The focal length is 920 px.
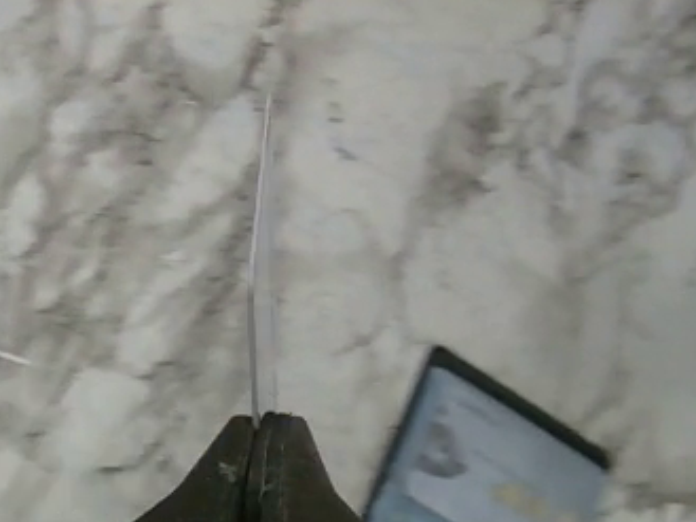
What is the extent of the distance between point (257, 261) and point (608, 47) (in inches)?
10.26

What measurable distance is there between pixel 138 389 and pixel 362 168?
5.91 inches

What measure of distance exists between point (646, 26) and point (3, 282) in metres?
0.395

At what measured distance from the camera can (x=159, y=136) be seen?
1.272ft

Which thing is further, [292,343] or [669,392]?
[669,392]

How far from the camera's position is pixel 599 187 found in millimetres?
489

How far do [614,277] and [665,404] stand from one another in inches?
2.68

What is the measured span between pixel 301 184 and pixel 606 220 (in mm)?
171

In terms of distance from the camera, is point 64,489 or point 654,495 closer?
point 64,489

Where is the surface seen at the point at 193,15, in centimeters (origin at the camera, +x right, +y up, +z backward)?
(-7.0, 11.0, -41.6)

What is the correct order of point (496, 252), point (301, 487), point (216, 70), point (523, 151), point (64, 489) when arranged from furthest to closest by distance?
point (523, 151) > point (496, 252) > point (216, 70) > point (64, 489) > point (301, 487)

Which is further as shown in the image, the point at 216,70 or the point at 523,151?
the point at 523,151

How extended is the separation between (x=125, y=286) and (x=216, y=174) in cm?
6.6

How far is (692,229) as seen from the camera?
0.509 metres

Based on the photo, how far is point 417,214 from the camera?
433mm

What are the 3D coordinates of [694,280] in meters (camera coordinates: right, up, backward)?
(0.184, -0.011, -0.497)

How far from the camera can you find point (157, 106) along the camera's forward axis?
0.392 m

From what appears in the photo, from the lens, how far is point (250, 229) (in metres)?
0.392

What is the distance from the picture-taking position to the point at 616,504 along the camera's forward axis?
426 millimetres

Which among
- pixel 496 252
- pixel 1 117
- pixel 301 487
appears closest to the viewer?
pixel 301 487

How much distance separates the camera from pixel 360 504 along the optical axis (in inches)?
14.58

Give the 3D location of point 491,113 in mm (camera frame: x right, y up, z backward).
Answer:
(72, 74, -474)

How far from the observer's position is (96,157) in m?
0.373
